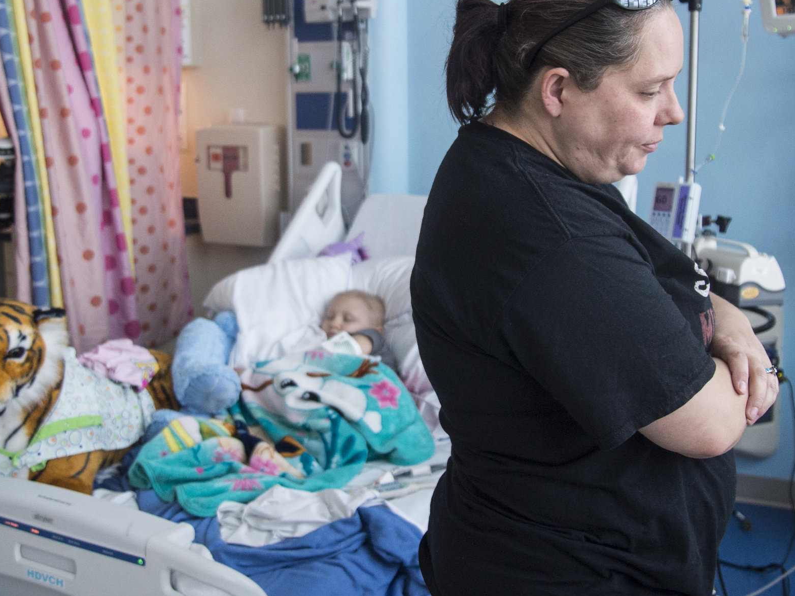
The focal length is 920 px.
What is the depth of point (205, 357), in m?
2.54
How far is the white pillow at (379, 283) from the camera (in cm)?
312.1
